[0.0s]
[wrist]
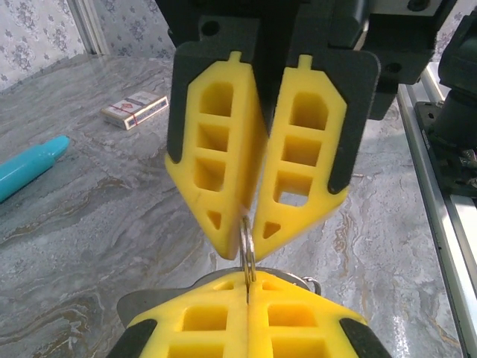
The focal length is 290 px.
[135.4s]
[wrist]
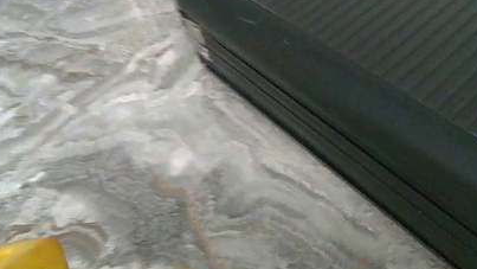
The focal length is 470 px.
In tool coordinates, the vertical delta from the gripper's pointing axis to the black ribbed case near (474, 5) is 2.9 cm up.
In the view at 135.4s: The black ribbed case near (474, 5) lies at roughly 15.7 cm from the camera.
